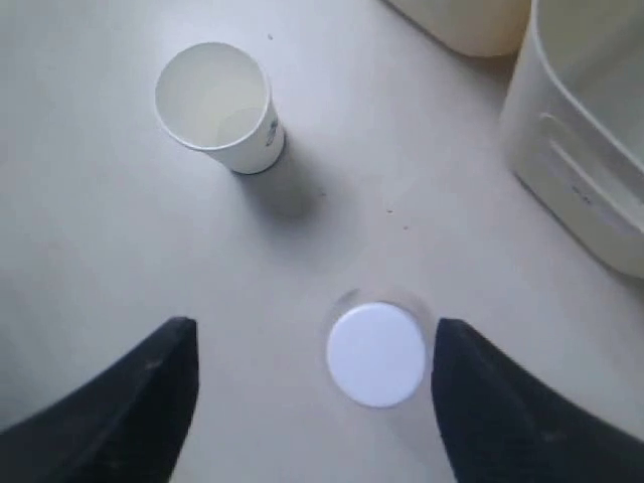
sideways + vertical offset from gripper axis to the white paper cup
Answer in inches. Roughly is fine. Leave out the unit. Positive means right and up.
-3, +1
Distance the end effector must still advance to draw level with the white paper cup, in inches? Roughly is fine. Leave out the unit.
11
